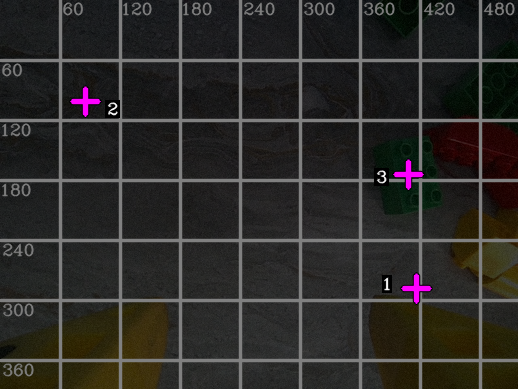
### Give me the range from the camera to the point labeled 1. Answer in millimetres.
220

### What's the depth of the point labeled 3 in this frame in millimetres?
201

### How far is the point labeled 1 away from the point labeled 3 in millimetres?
82

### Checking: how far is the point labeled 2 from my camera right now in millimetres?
176

